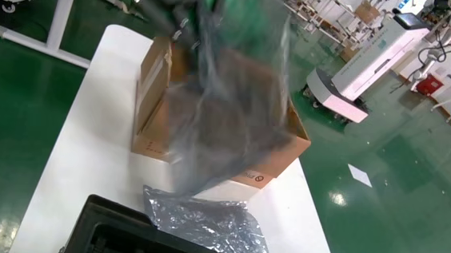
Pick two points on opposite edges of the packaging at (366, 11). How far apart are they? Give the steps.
True size ≈ 37.8 cm
Edges: (359, 5), (374, 19)
Apparent size = √((374 − 359)² + (19 − 5)²) = 21 px
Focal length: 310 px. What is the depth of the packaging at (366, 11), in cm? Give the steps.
Distance = focal length × true size / apparent size = 310 × 37.8 / 21 = 558.0 cm
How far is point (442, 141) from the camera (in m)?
5.967
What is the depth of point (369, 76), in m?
3.118
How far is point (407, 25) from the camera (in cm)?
278.7
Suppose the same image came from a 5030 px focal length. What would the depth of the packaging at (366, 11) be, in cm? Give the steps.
Distance = focal length × true size / apparent size = 5030 × 37.8 / 21 = 9054.0 cm
